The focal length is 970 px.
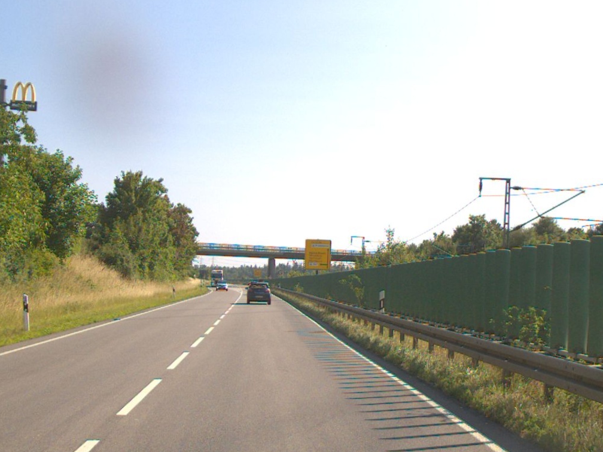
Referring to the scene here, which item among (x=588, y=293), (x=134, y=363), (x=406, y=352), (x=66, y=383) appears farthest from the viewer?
(x=406, y=352)

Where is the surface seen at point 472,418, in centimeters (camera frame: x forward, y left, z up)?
(1104, -197, -210)

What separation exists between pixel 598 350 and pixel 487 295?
477cm

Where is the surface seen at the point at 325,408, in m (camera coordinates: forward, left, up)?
(12.00, -0.30, -2.18)

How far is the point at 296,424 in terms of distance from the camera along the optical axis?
1050cm

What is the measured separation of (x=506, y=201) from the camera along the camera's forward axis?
50.3 metres

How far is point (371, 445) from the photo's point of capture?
919cm

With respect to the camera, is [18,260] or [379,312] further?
[18,260]

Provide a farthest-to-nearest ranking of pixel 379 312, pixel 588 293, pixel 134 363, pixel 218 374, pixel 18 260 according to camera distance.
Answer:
pixel 18 260
pixel 379 312
pixel 134 363
pixel 218 374
pixel 588 293

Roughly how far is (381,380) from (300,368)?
2.69 m

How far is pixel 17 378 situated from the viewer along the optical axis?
15.6 metres

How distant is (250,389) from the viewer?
14.2m

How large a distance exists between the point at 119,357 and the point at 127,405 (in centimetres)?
811

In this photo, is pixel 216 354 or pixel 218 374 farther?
pixel 216 354

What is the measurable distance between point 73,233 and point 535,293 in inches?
1868

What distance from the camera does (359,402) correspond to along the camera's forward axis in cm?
1260

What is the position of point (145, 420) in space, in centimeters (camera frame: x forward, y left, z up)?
(1077, 177, -209)

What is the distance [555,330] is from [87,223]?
4619 cm

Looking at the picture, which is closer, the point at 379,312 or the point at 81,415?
the point at 81,415

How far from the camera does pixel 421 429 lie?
33.5ft

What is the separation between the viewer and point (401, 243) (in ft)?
152

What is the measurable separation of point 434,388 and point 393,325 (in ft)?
28.1

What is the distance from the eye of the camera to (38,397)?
1302cm
